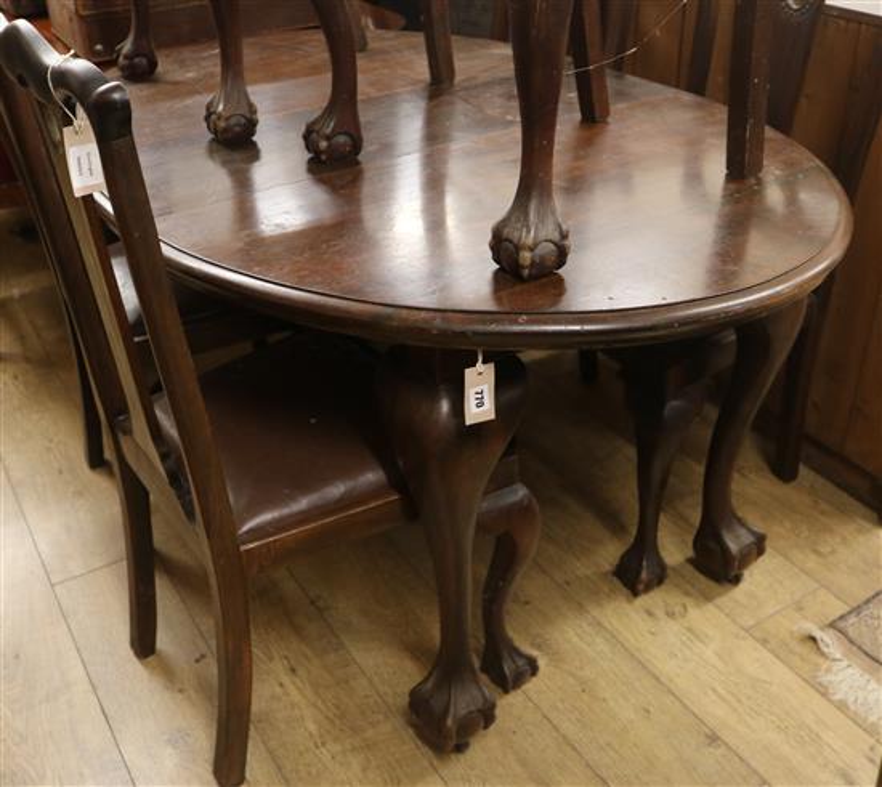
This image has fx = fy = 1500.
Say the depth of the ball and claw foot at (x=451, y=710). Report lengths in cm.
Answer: 213.0 cm.
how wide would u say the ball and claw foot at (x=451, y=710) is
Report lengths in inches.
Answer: 4.7 in.
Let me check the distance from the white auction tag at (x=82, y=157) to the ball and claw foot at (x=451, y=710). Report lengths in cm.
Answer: 94.4 cm.
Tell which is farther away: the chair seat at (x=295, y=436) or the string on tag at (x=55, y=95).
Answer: The chair seat.
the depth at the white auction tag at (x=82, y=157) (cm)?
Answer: 167.0 cm.
